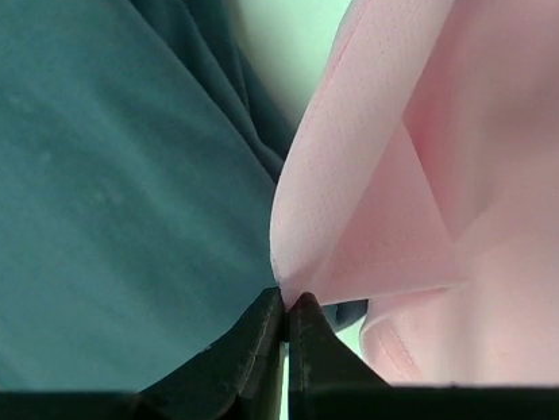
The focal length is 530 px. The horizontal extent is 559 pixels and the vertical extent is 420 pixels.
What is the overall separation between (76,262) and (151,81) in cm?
7.6

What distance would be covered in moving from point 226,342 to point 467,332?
0.140m

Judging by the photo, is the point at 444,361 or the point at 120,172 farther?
the point at 444,361

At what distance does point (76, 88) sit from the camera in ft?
0.563

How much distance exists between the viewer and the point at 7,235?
213mm

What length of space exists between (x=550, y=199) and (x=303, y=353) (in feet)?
0.384

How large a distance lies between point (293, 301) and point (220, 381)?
0.050 m

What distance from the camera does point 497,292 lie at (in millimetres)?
193

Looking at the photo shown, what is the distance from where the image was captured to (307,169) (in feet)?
0.448

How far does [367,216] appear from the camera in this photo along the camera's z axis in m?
0.168

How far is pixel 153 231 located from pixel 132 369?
72 millimetres

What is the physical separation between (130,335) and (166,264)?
0.134ft

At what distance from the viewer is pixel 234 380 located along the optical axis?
0.266ft

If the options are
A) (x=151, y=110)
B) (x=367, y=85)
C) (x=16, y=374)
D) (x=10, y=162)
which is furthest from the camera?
(x=16, y=374)

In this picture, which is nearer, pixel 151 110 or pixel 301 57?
pixel 151 110

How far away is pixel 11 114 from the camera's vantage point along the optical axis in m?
0.184

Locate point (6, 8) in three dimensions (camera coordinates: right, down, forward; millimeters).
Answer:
(-83, -61, 167)

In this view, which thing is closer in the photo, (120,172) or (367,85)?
(367,85)

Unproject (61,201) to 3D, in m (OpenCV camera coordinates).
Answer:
(-0.077, -0.003, 0.190)

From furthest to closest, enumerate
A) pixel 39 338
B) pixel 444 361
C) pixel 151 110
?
pixel 39 338
pixel 444 361
pixel 151 110

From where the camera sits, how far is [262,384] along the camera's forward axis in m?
0.081

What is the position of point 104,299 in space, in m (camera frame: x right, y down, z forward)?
(-0.066, 0.034, 0.202)

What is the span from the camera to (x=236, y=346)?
9.8 centimetres
